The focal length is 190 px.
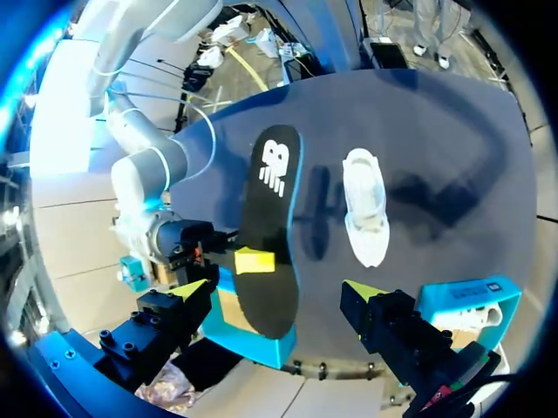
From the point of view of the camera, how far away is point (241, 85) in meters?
1.495

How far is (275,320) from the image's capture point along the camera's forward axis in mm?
199

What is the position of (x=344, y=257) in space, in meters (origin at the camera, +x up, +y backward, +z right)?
(-0.123, -0.482, 0.189)

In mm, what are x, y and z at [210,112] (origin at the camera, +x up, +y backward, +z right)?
(1101, -1710, -729)

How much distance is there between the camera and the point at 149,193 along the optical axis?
29.4 centimetres

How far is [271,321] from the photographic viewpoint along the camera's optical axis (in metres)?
0.202

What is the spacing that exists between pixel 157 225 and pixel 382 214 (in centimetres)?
40.4

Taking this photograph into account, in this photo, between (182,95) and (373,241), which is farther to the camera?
(182,95)

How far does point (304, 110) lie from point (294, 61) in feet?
2.555

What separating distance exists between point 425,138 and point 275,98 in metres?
0.476

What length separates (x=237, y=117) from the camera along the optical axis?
1.989 feet

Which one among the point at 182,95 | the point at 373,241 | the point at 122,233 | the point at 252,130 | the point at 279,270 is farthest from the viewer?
the point at 182,95

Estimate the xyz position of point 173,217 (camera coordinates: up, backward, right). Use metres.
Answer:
(-0.007, -0.282, -0.180)

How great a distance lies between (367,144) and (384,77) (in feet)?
0.798

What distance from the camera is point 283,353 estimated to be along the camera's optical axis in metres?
0.481

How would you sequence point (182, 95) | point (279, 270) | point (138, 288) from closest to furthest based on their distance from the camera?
point (279, 270)
point (138, 288)
point (182, 95)

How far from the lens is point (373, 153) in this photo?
1.379ft

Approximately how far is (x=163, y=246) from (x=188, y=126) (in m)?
0.740

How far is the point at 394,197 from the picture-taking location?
406 mm

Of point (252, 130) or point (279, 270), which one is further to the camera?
point (252, 130)

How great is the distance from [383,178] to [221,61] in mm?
2336

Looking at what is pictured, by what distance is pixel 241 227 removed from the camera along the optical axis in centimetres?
20.6

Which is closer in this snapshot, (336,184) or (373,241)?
(373,241)
